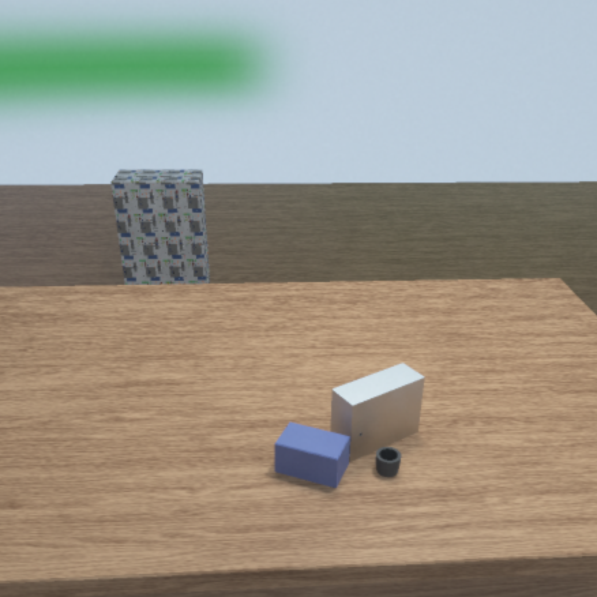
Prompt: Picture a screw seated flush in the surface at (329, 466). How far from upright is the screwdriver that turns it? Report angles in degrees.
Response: 90

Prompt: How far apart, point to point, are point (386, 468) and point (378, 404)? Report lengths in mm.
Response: 79

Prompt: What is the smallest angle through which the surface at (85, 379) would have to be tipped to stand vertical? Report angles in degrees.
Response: 90

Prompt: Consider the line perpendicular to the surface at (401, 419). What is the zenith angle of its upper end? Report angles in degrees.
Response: 90

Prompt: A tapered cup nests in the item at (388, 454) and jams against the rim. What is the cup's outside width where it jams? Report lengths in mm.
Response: 23

